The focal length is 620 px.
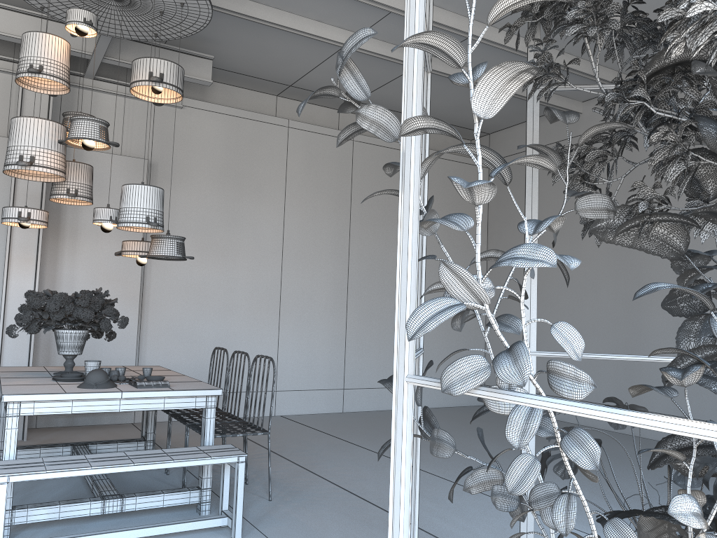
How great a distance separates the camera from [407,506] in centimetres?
147

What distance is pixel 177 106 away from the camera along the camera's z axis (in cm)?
741

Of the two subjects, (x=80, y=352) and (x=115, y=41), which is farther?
(x=115, y=41)

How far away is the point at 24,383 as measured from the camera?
3891mm

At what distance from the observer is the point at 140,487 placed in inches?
177

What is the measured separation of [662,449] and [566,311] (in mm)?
7329

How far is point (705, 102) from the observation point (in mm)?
2014

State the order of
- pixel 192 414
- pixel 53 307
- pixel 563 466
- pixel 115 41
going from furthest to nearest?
pixel 115 41 > pixel 192 414 > pixel 53 307 > pixel 563 466

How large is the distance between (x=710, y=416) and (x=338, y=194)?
17.0 feet

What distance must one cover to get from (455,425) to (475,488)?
6.01 metres

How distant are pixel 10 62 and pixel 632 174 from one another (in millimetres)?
7255

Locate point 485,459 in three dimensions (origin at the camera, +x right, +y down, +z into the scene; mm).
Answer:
(1192, 1789, 5823)

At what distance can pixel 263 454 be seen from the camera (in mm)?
5715

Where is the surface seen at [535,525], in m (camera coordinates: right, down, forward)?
(1.13, 1.64, 3.98)

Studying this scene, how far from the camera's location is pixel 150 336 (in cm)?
719

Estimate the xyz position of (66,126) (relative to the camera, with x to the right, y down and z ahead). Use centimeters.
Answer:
(-226, -110, 480)

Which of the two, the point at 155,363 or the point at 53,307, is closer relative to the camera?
the point at 53,307

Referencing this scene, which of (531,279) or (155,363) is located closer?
(531,279)

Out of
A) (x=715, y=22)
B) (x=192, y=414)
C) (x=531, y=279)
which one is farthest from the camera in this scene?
(x=192, y=414)

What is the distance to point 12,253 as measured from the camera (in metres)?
5.98

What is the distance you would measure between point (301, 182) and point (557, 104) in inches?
139

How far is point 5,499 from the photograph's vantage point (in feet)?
9.68

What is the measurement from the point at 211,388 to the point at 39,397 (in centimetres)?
99
